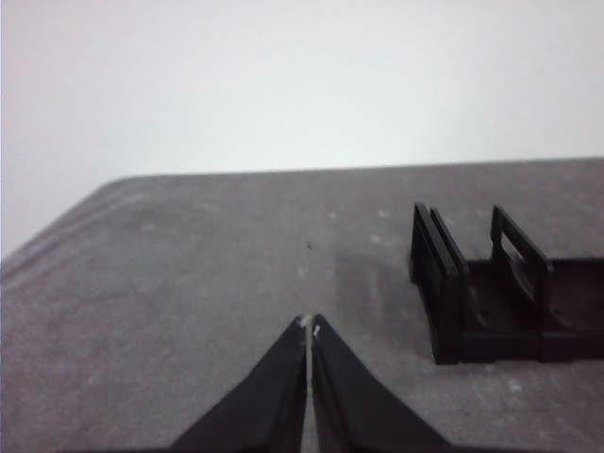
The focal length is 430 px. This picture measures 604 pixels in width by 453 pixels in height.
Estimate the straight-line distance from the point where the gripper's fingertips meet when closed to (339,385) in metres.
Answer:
0.04

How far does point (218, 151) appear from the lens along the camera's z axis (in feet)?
2.40

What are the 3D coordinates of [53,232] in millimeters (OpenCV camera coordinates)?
(-326, 7, 549)

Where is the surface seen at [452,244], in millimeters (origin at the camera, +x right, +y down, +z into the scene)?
(103, 13, 307)

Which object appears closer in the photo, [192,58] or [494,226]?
[494,226]

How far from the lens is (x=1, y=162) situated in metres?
0.74

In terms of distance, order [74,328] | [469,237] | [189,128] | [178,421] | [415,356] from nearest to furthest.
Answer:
[178,421], [415,356], [74,328], [469,237], [189,128]

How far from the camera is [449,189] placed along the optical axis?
0.62 meters

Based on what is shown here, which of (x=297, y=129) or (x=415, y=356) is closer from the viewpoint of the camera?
(x=415, y=356)

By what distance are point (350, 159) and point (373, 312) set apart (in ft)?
1.35

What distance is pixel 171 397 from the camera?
0.29 meters

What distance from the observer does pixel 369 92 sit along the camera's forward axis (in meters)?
0.68

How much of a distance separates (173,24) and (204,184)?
0.24 m

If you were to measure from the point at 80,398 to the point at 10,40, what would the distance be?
625 millimetres

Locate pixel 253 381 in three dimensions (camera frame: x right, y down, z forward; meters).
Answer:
(-0.011, 0.031, 0.087)

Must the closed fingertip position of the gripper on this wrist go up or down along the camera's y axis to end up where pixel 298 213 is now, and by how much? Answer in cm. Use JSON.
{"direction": "up", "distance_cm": 4.7}

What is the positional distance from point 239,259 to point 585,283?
330 mm

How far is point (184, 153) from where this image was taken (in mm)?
733

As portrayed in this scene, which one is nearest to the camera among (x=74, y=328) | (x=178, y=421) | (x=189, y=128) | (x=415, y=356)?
(x=178, y=421)

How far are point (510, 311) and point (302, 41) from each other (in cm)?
49.7

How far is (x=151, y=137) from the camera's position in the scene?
0.72m

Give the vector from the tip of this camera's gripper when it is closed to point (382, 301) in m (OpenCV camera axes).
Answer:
(0.064, 0.037, 0.257)

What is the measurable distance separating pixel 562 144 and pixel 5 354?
2.617ft

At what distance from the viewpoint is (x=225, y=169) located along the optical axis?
74.4cm

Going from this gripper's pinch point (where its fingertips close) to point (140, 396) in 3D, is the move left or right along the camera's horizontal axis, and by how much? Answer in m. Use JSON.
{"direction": "left", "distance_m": 0.116}

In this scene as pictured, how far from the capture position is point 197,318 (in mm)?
370

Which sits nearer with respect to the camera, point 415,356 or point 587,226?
point 415,356
